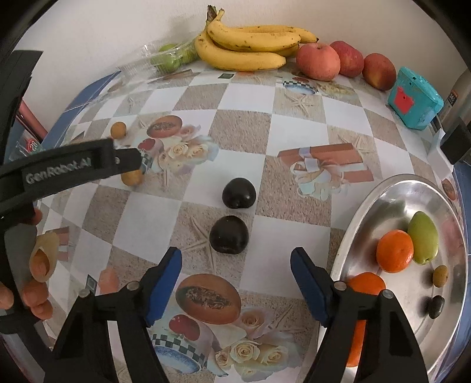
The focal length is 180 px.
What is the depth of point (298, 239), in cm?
13.5
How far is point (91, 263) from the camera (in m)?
0.143
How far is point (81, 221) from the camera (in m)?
0.166
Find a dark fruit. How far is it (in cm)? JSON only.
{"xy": [229, 232], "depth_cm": 12.3}
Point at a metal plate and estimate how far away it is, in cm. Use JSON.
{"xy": [390, 206], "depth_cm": 11.9}
